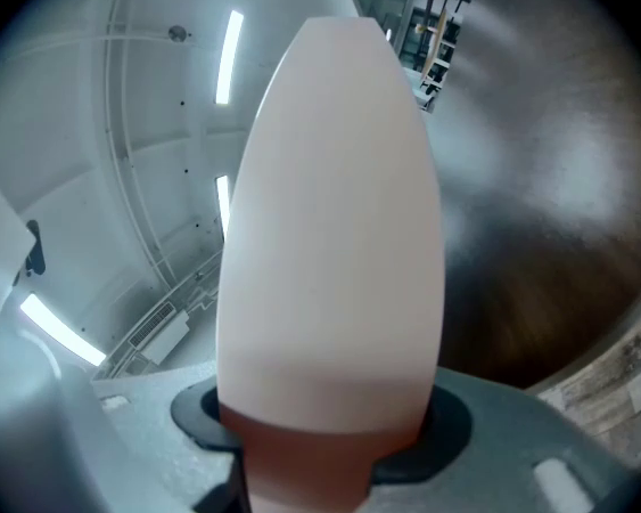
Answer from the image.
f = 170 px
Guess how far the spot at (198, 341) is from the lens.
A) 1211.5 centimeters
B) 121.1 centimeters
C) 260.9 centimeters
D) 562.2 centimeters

C)

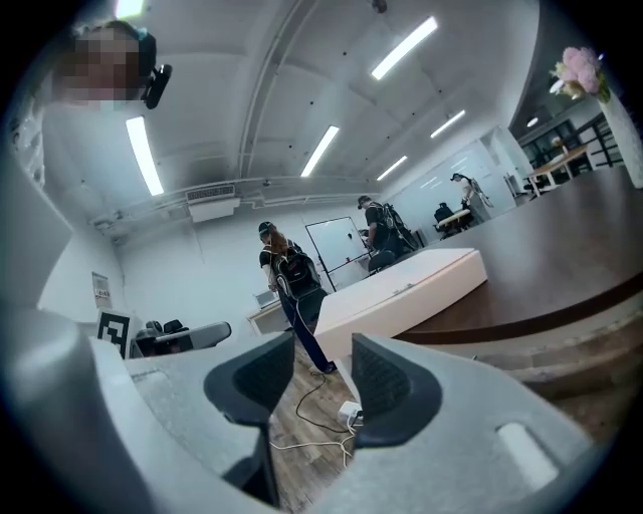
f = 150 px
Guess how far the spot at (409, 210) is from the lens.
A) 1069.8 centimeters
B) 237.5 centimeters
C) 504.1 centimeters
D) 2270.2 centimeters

C)

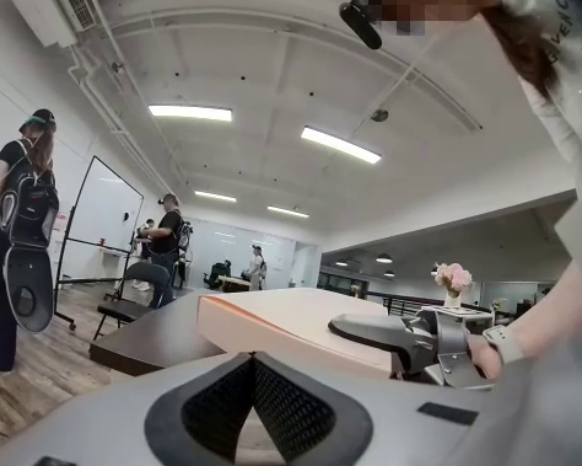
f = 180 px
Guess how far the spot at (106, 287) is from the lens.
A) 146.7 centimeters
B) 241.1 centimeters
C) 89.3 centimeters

B)

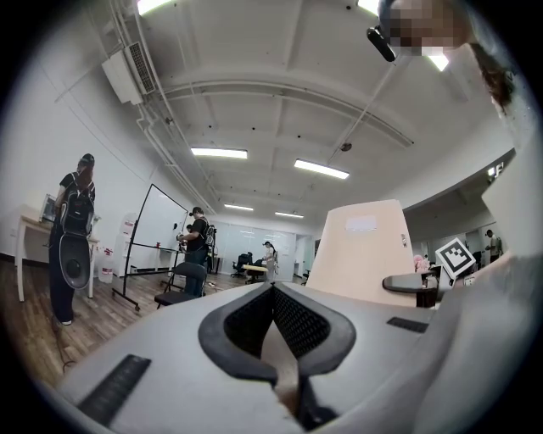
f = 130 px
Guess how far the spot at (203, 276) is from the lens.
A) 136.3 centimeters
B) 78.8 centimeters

A)

